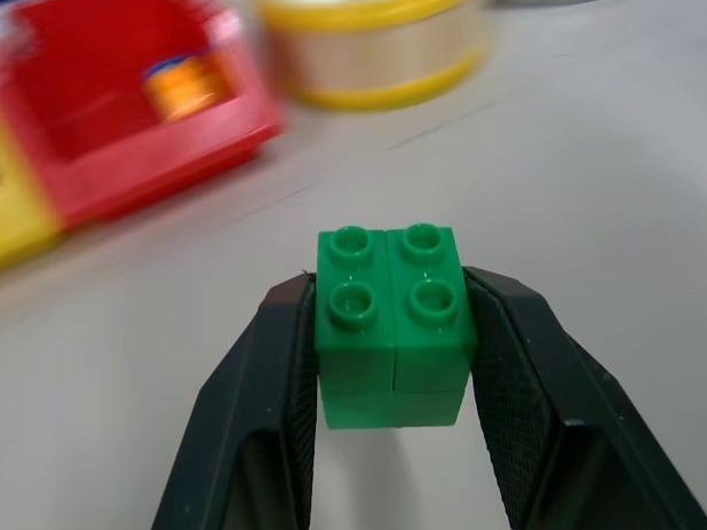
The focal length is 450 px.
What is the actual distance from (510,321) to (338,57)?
241 mm

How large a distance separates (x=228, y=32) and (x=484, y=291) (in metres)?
0.225

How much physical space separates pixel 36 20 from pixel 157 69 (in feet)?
0.246

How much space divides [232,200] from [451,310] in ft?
0.673

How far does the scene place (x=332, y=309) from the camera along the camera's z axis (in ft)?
0.270

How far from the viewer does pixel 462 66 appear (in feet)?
0.951

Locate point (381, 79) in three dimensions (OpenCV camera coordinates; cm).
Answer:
(1.7, -11.5, 27.8)

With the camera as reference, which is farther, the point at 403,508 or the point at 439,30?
the point at 439,30

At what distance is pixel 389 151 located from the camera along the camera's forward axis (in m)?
0.277

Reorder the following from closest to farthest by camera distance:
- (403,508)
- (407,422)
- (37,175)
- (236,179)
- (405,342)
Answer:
(405,342)
(407,422)
(403,508)
(37,175)
(236,179)

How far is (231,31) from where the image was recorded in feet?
0.793

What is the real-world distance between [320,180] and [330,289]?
0.185 meters

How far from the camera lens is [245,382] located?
64 millimetres

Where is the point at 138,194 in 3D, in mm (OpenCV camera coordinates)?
(-109, -36, 228)

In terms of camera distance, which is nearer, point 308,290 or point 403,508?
point 308,290

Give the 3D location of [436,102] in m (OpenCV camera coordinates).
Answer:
(0.055, -0.109, 0.301)

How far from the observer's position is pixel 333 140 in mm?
289

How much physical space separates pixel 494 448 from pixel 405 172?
0.204 meters

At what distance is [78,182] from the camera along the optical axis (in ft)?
0.715

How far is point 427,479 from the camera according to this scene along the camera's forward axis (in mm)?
141

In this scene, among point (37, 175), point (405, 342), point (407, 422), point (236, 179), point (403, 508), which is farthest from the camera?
point (236, 179)

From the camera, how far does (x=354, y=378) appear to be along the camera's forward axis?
0.290 ft
